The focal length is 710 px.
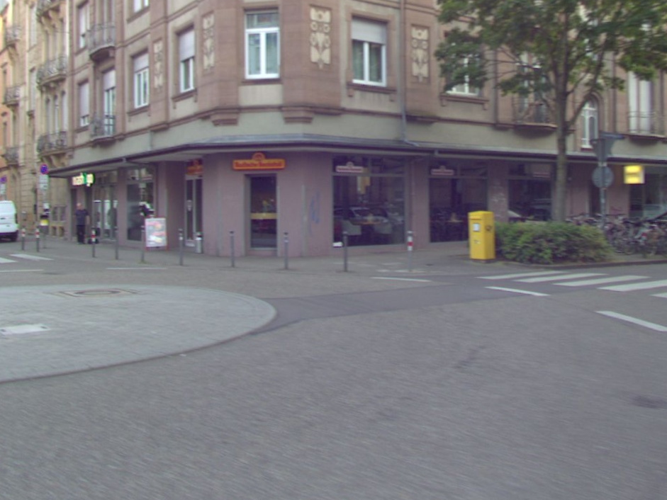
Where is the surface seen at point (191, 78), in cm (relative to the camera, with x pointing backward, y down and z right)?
(-2261, -545, -463)

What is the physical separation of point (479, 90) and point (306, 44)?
7.50 metres

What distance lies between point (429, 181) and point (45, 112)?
2364 cm

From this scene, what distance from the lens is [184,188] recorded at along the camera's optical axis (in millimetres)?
24054

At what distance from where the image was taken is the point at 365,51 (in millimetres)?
21672

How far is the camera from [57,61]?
34.4 meters

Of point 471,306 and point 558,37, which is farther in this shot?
point 558,37

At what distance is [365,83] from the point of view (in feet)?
71.1

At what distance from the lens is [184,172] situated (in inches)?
946

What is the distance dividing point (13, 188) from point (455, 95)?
3096 cm

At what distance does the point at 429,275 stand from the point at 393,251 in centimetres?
577

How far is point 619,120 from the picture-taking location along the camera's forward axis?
94.9 ft

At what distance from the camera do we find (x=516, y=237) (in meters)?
18.4

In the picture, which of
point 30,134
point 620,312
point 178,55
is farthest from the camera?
point 30,134

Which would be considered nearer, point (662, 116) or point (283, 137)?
point (283, 137)

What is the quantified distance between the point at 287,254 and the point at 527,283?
8.18 metres

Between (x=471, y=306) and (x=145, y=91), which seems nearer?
(x=471, y=306)

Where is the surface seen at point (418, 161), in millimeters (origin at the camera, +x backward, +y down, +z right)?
(-22012, -2699, 2650)

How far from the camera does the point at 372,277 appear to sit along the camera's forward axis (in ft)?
53.0

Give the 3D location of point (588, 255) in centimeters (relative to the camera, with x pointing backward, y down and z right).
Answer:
(-1841, 12, 658)

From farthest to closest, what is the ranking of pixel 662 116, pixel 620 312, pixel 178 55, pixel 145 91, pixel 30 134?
1. pixel 30 134
2. pixel 662 116
3. pixel 145 91
4. pixel 178 55
5. pixel 620 312

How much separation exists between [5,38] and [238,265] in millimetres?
31151

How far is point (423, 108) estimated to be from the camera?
894 inches
